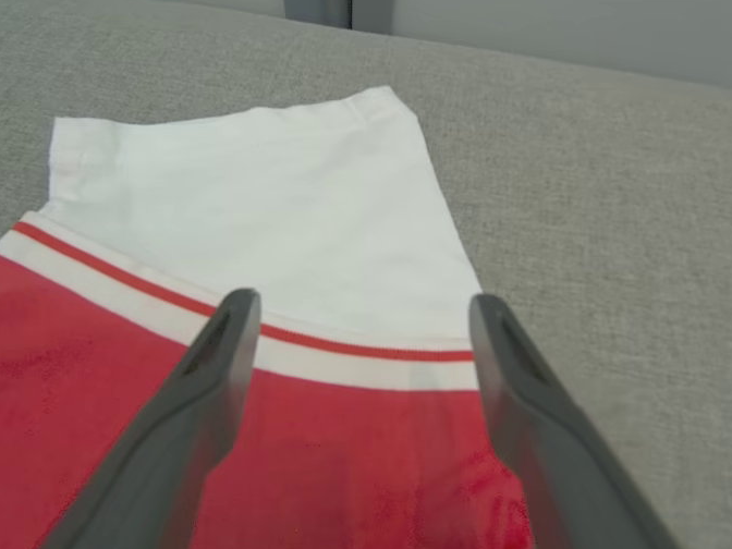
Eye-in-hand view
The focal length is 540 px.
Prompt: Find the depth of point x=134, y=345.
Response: roughly 0.154 m

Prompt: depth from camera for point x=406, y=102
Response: roughly 0.213 m

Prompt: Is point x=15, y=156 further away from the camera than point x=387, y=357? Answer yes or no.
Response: yes

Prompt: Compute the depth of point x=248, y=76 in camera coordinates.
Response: roughly 0.217 m

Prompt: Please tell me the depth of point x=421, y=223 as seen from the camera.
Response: roughly 0.180 m

